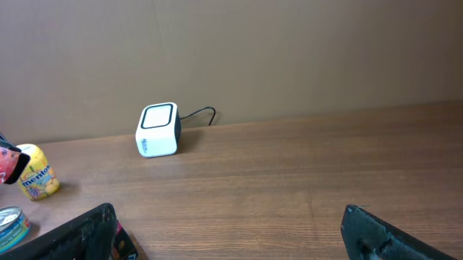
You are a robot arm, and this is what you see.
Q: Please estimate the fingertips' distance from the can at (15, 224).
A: Something like 430 millimetres.
